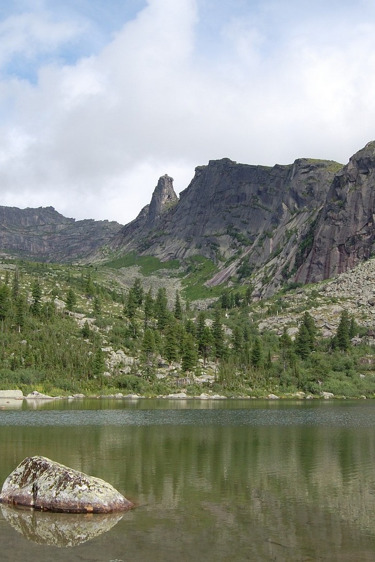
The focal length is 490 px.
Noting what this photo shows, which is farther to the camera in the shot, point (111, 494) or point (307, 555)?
point (111, 494)

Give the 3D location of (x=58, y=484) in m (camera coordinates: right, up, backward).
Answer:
(-6.47, -10.24, -24.84)

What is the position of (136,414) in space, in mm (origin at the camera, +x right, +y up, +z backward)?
(-8088, -21277, -78812)

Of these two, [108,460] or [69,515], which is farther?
[108,460]

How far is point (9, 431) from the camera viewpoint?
177 ft

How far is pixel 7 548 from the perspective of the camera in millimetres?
19219

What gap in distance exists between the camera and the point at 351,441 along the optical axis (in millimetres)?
50312

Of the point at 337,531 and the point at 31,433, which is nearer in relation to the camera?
the point at 337,531

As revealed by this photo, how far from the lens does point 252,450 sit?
1718 inches

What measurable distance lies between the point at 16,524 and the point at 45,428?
3590 cm

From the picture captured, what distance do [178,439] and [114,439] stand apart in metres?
6.37

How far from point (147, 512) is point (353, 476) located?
16.1 m

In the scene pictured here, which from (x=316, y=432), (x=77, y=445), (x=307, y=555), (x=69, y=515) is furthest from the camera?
(x=316, y=432)

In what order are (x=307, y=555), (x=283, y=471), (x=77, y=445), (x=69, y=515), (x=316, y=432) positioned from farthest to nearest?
(x=316, y=432)
(x=77, y=445)
(x=283, y=471)
(x=69, y=515)
(x=307, y=555)

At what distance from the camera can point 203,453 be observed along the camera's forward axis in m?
41.4

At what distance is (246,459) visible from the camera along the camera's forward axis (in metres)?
39.2

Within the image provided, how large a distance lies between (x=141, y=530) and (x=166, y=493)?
6932 millimetres

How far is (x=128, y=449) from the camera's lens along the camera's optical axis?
4284 cm

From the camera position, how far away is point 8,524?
22234 millimetres

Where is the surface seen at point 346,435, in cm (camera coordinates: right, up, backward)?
(1762, -1715, -5497)

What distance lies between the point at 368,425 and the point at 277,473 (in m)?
36.2

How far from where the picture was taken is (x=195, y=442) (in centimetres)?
4831

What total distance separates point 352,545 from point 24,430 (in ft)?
142
